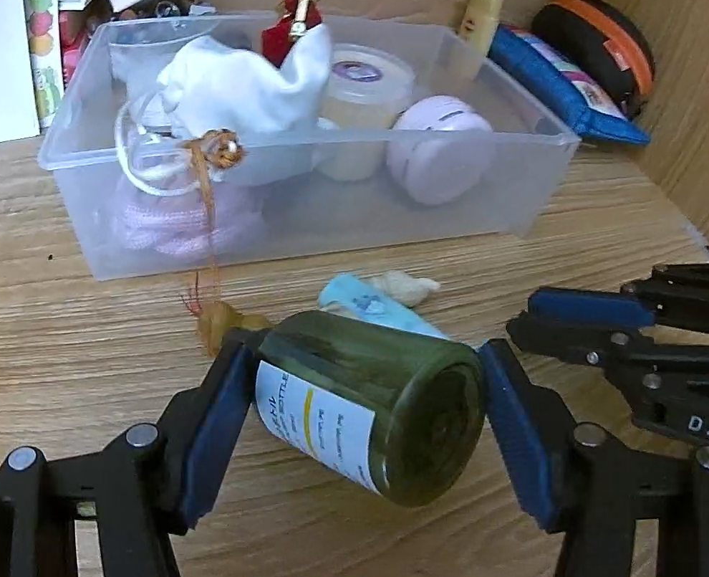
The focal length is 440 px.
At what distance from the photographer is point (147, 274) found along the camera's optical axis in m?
0.193

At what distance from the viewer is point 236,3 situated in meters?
0.329

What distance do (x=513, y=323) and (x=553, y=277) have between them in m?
0.082

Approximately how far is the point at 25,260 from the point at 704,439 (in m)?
0.293

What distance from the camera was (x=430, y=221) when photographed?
9.11 inches

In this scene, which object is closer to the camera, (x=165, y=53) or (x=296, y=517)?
(x=296, y=517)

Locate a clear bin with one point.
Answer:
(295, 202)

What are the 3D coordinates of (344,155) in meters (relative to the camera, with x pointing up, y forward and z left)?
(0.054, 0.172, 0.004)

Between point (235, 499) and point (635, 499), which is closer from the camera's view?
point (635, 499)

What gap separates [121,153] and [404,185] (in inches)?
4.91

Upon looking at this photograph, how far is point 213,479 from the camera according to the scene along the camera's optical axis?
0.271 ft

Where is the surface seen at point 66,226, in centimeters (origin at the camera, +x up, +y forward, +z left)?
(2.9, 19.9, 15.6)

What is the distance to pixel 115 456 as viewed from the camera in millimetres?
71

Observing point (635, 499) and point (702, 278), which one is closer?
point (635, 499)

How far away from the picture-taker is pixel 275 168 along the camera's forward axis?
16.8 centimetres

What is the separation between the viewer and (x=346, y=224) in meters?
0.213

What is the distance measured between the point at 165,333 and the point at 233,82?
0.108 m

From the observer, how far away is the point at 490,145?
19.1 centimetres
